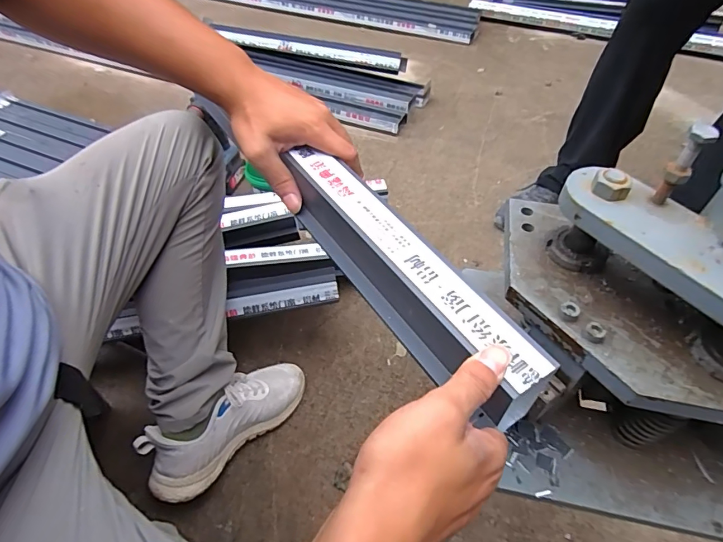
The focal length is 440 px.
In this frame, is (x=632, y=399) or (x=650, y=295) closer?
(x=632, y=399)

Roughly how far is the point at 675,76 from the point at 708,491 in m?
1.98

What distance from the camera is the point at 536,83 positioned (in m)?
1.61

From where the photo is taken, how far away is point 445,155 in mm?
1293

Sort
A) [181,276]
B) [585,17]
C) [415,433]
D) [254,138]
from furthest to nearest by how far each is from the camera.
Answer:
1. [585,17]
2. [181,276]
3. [254,138]
4. [415,433]

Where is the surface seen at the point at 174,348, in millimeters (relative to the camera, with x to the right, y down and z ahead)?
(-263, 108, 620)

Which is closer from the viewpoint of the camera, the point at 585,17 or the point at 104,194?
the point at 104,194

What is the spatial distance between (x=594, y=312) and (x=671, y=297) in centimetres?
5.8

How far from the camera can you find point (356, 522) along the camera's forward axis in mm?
206

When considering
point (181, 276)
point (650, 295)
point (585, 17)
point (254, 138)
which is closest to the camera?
point (650, 295)

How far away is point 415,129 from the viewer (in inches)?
55.40

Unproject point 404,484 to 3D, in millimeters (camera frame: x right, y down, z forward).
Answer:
(21, 105, 218)

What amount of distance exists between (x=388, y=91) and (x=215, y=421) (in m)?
1.22

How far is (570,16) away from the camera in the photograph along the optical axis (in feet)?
6.38

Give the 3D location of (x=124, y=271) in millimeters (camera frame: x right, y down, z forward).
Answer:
(-291, 1, 543)

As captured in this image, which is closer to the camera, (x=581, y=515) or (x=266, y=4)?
(x=581, y=515)

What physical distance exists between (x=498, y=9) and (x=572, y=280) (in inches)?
84.94

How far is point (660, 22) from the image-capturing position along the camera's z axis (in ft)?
2.41

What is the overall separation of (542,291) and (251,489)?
1.867ft

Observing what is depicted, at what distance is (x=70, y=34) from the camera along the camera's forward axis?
40.2 cm

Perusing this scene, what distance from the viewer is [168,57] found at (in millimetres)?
401

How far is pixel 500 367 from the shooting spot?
27.0 centimetres
